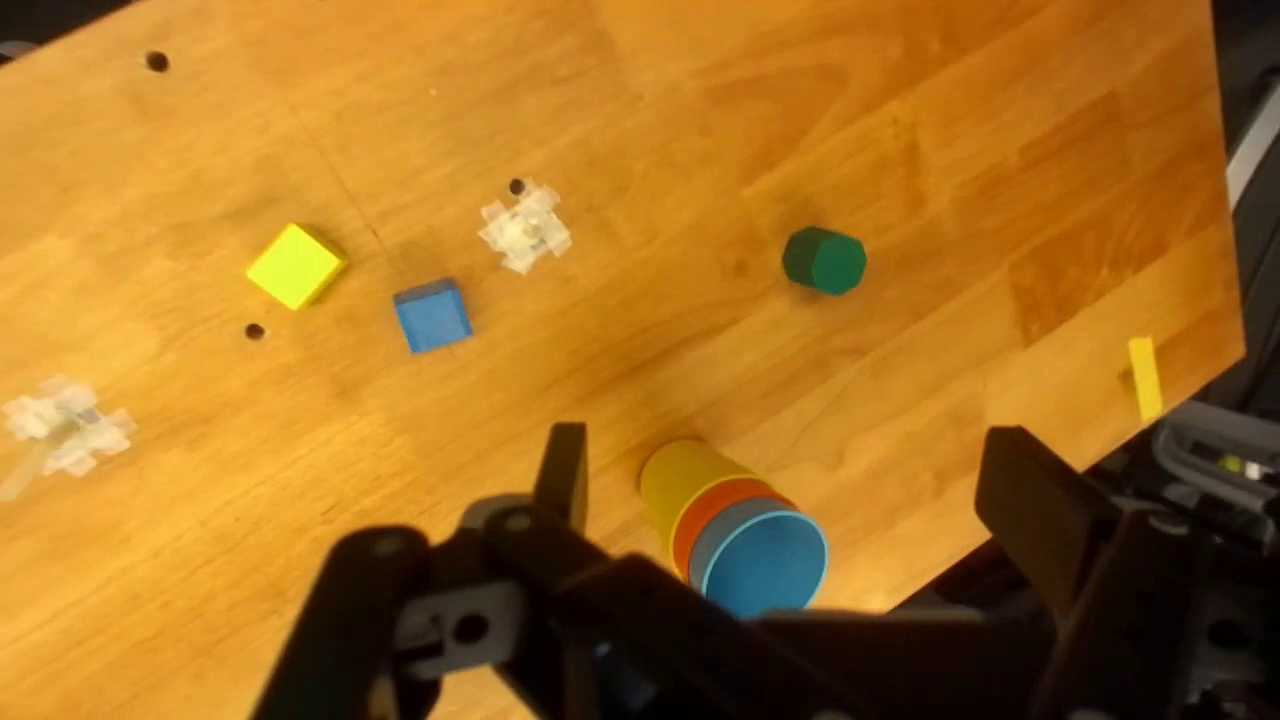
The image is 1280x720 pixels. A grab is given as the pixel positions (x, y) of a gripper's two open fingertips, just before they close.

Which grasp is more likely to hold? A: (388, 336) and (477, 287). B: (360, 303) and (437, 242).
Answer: A

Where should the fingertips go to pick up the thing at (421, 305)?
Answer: [[381, 326], [479, 295]]

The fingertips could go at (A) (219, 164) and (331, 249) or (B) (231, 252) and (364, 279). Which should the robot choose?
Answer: B

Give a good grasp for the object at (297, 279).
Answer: [[262, 300], [340, 222]]

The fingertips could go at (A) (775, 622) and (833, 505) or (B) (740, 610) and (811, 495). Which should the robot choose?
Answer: B

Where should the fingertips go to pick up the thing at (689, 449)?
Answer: [[677, 583], [810, 509]]

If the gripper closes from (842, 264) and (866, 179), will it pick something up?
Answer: No

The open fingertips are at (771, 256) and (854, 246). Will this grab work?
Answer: Yes

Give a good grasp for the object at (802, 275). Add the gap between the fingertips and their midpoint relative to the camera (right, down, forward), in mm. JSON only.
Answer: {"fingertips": [[799, 300], [827, 213]], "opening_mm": 58, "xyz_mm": [111, -69, 478]}

